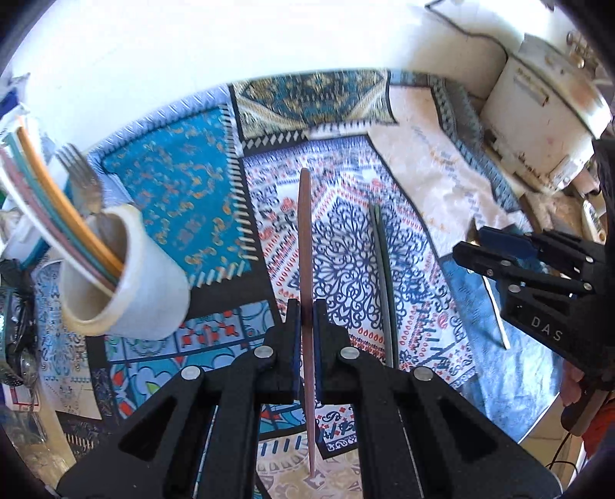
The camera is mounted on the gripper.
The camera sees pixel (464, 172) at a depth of 280 millimeters.
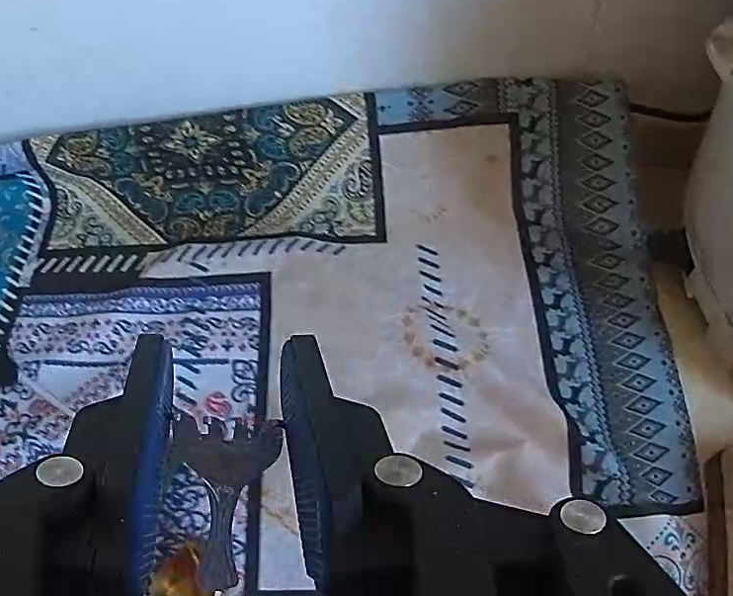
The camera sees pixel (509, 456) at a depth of 309 millimeters.
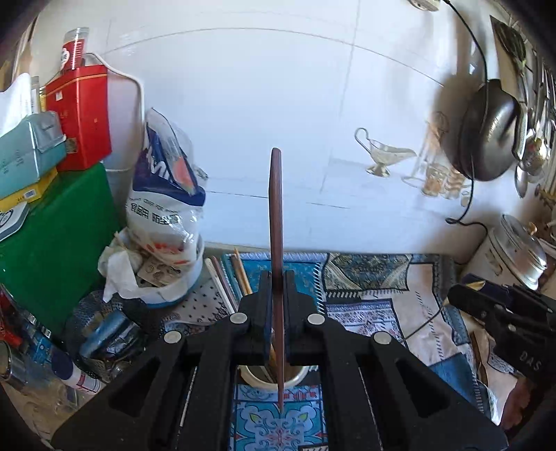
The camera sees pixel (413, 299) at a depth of 440 millimeters.
